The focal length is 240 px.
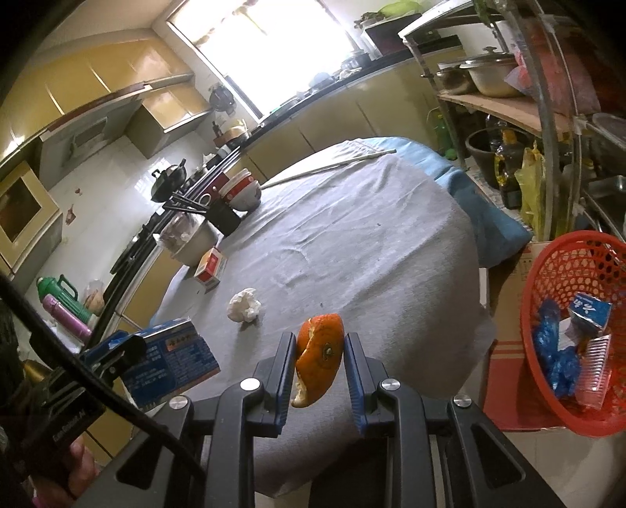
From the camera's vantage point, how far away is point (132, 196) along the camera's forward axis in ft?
4.08

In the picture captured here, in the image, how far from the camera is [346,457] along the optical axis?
0.19 m

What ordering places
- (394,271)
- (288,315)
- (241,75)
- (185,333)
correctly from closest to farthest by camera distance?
(185,333), (394,271), (288,315), (241,75)

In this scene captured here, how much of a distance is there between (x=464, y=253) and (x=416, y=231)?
0.06 m

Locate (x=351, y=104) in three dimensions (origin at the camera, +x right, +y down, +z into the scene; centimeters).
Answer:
(22.1, -107.4, 122.3)

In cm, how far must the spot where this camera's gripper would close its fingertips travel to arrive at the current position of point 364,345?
9.1

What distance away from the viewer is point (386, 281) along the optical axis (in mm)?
235

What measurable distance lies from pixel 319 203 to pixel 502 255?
346mm

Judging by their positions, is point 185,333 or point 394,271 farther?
point 394,271

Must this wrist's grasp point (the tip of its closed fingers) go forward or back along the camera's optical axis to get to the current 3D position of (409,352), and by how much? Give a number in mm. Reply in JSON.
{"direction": "forward", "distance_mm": 53}

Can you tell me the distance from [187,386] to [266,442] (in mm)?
95

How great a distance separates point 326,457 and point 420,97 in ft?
5.59

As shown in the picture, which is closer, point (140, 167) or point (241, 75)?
point (140, 167)

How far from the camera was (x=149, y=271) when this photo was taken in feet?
2.53

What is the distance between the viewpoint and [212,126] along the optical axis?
1.83m

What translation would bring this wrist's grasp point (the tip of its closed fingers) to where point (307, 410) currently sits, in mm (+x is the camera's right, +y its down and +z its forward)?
(-10, 88, 67)

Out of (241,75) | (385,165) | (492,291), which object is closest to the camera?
(492,291)

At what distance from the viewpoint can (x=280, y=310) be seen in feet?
1.02

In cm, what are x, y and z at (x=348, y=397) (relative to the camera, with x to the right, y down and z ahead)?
(2.6, 10.3, 18.3)

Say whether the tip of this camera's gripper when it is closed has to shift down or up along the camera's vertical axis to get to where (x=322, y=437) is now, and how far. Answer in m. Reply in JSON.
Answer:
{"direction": "down", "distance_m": 0.102}

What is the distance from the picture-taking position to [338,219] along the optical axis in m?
0.38

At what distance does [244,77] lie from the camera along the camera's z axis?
1.57m

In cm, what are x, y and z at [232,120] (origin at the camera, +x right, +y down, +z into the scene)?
(-78.0, -143.1, 178.8)

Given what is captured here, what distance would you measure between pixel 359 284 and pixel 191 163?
2.18 metres

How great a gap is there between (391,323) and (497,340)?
0.736 ft

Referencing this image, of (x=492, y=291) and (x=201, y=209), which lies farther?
(x=201, y=209)

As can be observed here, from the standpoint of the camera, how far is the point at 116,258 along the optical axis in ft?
3.54
